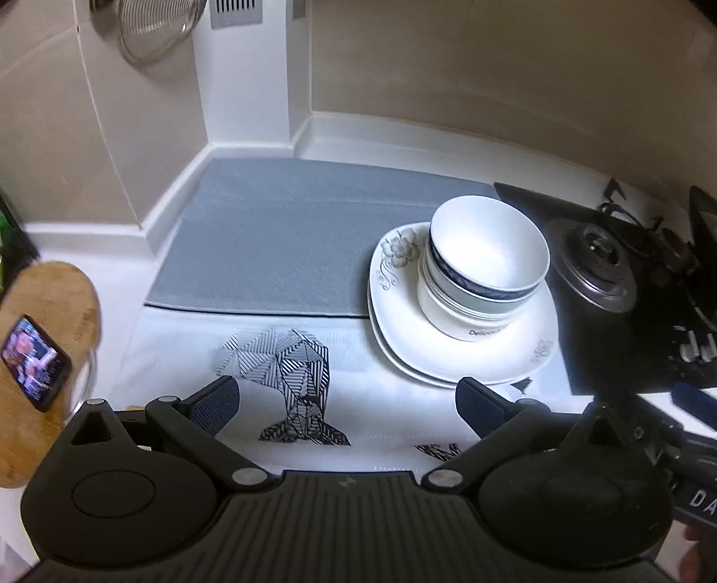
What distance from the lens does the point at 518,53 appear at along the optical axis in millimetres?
426

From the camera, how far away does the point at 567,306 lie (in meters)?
0.392

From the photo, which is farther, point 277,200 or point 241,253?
point 277,200

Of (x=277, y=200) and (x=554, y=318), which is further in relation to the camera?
(x=277, y=200)

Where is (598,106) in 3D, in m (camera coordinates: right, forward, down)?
(0.505, 0.462, -0.398)

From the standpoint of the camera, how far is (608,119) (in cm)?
47.6

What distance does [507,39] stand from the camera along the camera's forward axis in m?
0.409

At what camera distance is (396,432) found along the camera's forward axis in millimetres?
285

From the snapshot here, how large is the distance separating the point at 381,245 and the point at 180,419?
31.4 centimetres

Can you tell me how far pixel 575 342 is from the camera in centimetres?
35.7

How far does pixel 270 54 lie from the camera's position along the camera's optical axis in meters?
0.369

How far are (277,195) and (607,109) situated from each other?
27.10 inches

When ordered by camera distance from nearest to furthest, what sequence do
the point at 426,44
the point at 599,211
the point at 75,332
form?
the point at 75,332
the point at 426,44
the point at 599,211

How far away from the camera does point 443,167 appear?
57.2cm

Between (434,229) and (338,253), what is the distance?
155 millimetres

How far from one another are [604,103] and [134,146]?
82.4 centimetres

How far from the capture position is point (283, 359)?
0.321m

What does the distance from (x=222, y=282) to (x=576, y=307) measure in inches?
18.41

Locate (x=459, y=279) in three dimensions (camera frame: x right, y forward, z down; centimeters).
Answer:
(8.7, 26.7, -1.7)

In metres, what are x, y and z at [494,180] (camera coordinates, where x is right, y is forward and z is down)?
(0.267, 0.566, -0.225)

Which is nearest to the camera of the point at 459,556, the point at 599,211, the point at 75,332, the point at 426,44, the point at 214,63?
the point at 459,556

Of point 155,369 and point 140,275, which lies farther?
point 140,275

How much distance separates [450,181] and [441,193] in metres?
0.049
